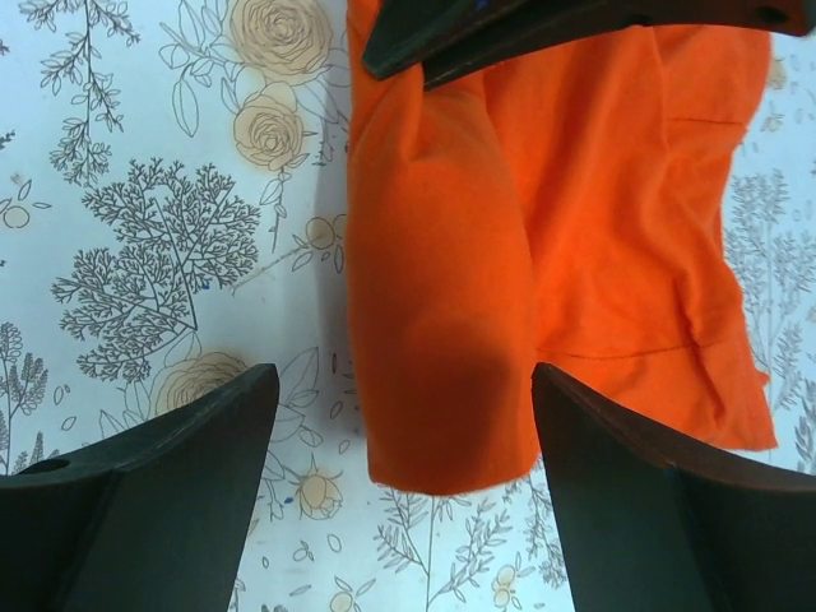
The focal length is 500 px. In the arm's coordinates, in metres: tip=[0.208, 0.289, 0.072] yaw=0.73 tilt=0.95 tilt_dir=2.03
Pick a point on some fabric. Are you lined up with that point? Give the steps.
Fabric: at (576, 158)
Going straight down, the gripper lands at: (393, 373)
Error right in the picture ≈ 0.094 m
Error up in the picture ≈ 0.088 m
Picture right, in the arm's axes = (cos(yaw), sin(yaw)) = (cos(0.73), sin(0.73)) = (0.745, 0.667)
Picture up, in the arm's axes = (-sin(yaw), cos(yaw)) = (-0.667, 0.745)
Move = error right × picture right + error up × picture up = 0.094 × (0.745, 0.667) + 0.088 × (-0.667, 0.745) = (0.011, 0.128) m
Target = tip + move = (0.208, 0.289) + (0.011, 0.128) = (0.219, 0.417) m
Length of the move = √(0.011² + 0.128²) = 0.128 m
Lined up (within 0.02 m)? 0.128 ≥ 0.02, so no
